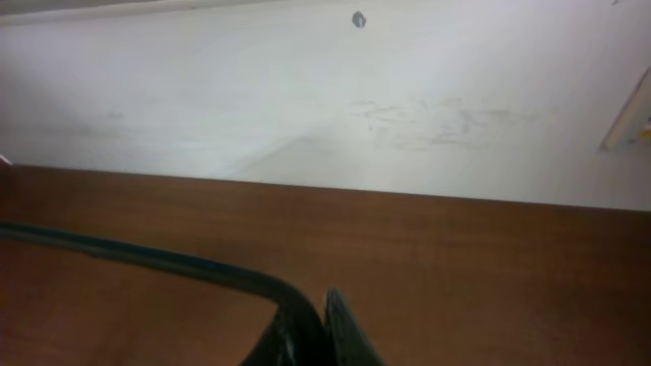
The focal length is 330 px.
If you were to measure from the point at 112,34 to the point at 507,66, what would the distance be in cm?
60.3

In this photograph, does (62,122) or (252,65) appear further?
(62,122)

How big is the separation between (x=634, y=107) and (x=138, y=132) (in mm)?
843

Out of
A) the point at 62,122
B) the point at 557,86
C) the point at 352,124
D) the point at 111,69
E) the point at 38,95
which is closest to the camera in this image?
the point at 557,86

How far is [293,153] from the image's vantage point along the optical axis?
64.0cm

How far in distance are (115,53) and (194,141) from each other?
8.09 inches

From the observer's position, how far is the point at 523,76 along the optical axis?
0.428 m

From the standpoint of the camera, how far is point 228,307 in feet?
1.773

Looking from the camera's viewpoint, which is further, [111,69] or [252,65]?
[111,69]

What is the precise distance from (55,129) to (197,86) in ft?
1.519

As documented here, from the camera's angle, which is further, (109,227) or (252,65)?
(109,227)

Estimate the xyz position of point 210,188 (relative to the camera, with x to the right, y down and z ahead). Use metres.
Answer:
(-0.253, 0.014, 0.743)

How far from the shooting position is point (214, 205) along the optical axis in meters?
0.705

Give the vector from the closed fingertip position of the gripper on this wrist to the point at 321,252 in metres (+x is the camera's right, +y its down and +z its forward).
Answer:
(-0.001, 0.089, 0.489)

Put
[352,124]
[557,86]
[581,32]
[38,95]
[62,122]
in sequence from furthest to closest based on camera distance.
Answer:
1. [62,122]
2. [38,95]
3. [352,124]
4. [557,86]
5. [581,32]

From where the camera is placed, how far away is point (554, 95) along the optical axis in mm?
436

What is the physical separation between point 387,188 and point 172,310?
0.441 metres

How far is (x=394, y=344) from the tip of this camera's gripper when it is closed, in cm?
42.8

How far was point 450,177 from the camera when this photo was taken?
0.588 metres

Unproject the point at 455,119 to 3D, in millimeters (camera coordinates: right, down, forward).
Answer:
(201, -96, 500)

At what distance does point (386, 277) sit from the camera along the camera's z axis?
0.533 meters

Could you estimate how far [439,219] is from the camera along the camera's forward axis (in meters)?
0.591

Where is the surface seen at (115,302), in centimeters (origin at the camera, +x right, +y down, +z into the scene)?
(-36.7, 21.3, 58.1)

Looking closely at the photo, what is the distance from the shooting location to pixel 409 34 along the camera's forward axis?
16.70 inches

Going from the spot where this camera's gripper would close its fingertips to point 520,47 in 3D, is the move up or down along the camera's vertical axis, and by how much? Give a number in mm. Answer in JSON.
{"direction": "up", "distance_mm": 202}

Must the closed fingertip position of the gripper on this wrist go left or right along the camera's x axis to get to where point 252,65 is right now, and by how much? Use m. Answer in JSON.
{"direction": "left", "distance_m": 0.109}

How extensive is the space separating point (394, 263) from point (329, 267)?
0.109m
